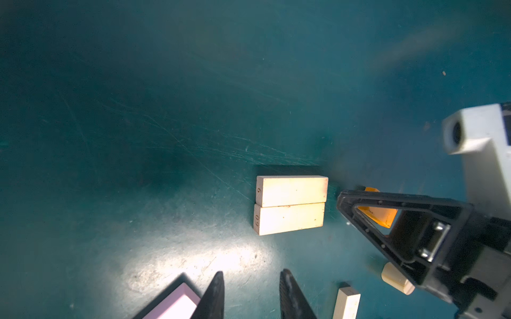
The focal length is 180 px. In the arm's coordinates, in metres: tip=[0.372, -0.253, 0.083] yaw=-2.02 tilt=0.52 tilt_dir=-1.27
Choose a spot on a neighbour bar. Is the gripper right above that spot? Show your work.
Neighbour bar: pixel (288, 218)
Going straight down, the gripper lands at: (219, 223)
Error right in the image ≈ 0.064 m
Error up in the image ≈ 0.000 m
Image right, in the arm's axes = (cos(yaw), sin(yaw)) = (cos(-2.02), sin(-2.02)) = (-0.434, -0.901)
Image up, in the arm's axes = (-sin(yaw), cos(yaw)) = (0.901, -0.434)
Move = error right · image right + error up · image up = 0.064 · (-0.434, -0.901) + 0.000 · (0.901, -0.434) = (-0.028, -0.058) m
Goal = tip + move = (0.372, -0.253) + (-0.028, -0.058) = (0.344, -0.311) m
Distance to move = √((-0.028)² + (-0.058)²) = 0.064 m
Lined up (within 0.02 m)? 0.064 ≥ 0.02, so no
